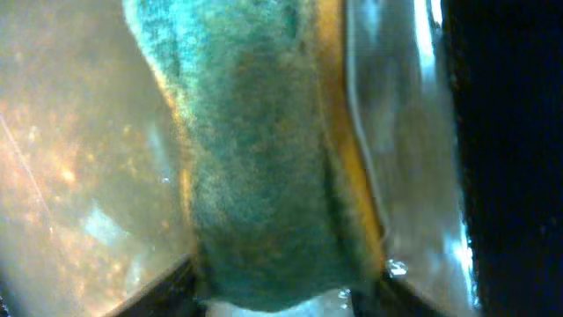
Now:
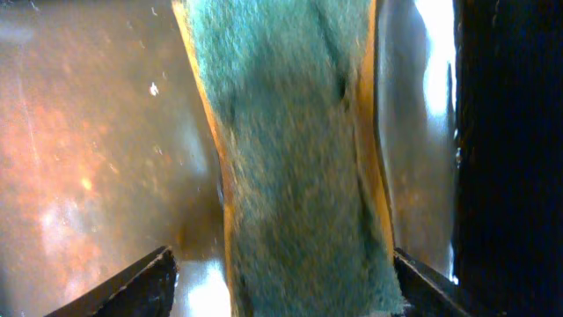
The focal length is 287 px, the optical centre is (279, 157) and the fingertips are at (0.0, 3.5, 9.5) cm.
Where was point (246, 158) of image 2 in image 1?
[196, 116]
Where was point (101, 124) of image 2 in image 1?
[67, 112]
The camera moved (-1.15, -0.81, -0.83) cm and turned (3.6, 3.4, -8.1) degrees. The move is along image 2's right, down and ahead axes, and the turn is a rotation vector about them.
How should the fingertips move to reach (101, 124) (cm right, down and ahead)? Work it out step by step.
Same point in image 1: (67, 112)
Lens distortion: small
Without the rotation = (67, 112) rotated by (-3.6, -3.4, 8.1) degrees = (50, 97)
Disparity in x = 50 − 101 = -51 px
Pixels from centre = 50 − 279 = -229 px
Depth = (focal length × move right − pixels from centre × move ahead) / disparity = (287 × (-1.15) − (-229) × (-0.83)) / (-51) = (-330.05 − 190.07) / (-51) = -520.12 / (-51) = 10.2 cm
Right of the camera = (x − centre x) × depth / focal length = (101 − 279) × 10.2 / 287 = -6.3 cm
Down from the camera = (y − centre y) × depth / focal length = (124 − 157) × 10.2 / 287 = -1.2 cm
Offset = (right, down, depth) − fingertips = (-6.3, -1.2, 10.2) − (0.0, 3.5, 9.5) = (-6.3, -4.7, 0.7) cm
Between the fingers? no
